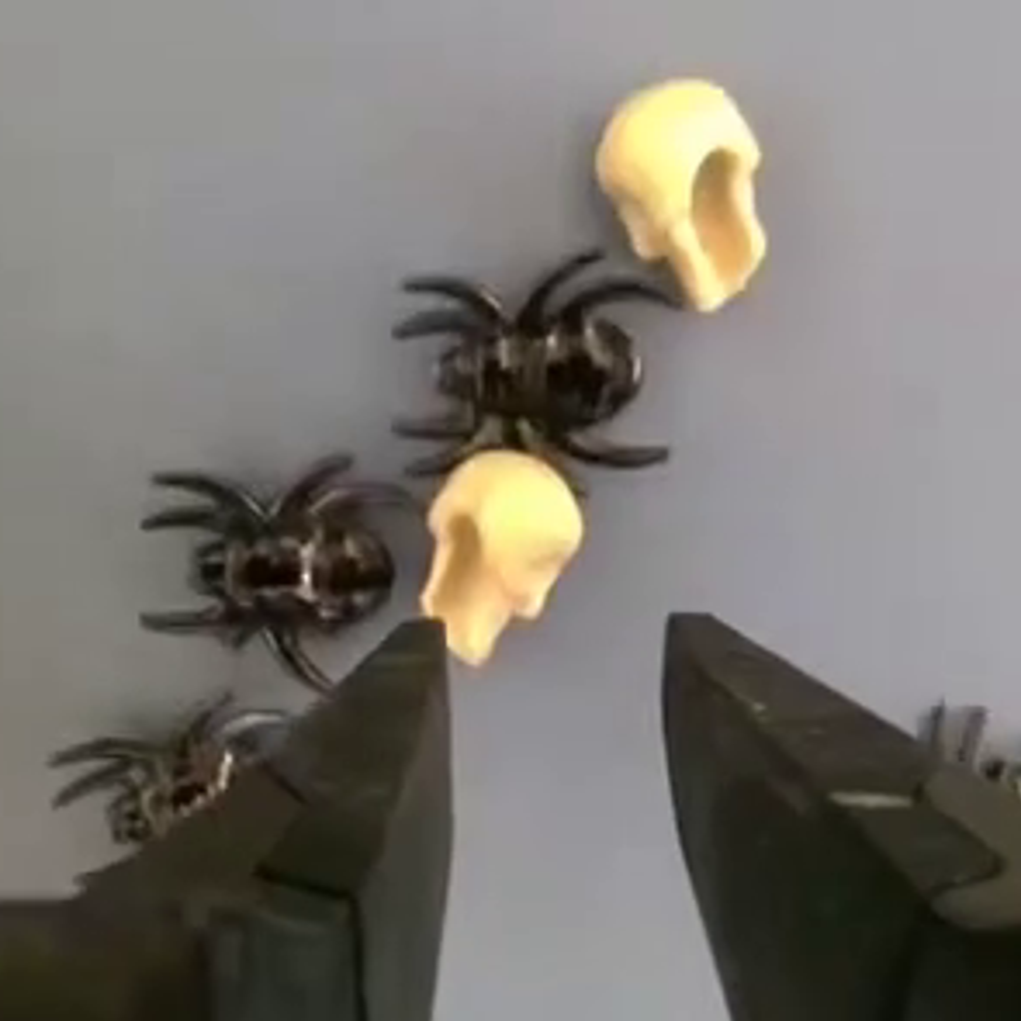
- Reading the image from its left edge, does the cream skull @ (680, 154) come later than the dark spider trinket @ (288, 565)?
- Yes
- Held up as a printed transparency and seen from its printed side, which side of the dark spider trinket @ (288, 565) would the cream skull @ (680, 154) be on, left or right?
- Right
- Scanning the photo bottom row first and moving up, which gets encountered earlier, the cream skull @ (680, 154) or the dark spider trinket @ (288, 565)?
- The dark spider trinket
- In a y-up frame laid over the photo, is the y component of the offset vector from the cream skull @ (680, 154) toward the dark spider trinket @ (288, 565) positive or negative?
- Negative
